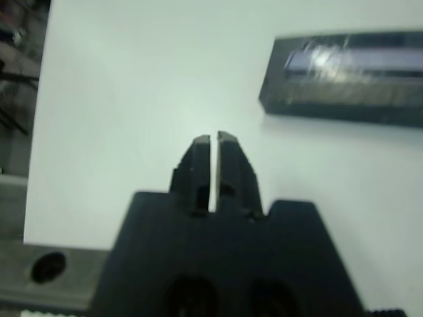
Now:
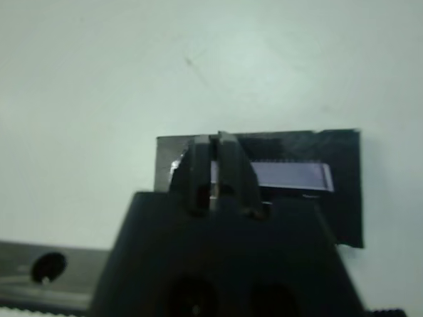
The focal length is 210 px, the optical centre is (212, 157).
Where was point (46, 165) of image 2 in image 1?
[180, 7]
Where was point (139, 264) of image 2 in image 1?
on the gripper
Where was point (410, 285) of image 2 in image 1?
out of view
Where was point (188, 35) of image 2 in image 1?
out of view
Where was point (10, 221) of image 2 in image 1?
[127, 48]
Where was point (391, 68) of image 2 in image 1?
out of view
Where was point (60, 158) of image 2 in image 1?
[196, 1]
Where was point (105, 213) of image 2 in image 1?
[229, 39]
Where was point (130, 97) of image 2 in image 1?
out of view
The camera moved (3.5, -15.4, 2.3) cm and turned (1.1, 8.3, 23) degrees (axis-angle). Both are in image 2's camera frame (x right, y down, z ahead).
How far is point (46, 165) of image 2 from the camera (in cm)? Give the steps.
Same point in image 1: (180, 7)
Lens distortion: small
With the camera's turn undone = (180, 7) rotated by (-1.1, -8.3, -23) degrees = (91, 36)
Disparity in y = 36 − 165 = -129 px
Pixels from centre = 36 − 157 = -121 px
Depth = (focal length × move down − pixels from centre × move ahead) ÷ disparity = (210 × (-15.4) − (-121) × 2.3) ÷ (-129) = (-3234 − (-278.3)) ÷ (-129) = -2955.7 ÷ (-129) = 22.9 cm
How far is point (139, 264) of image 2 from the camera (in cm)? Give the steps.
Same point in image 1: it moves with the camera, so can't triangulate
Depth ≈ 4.2 cm
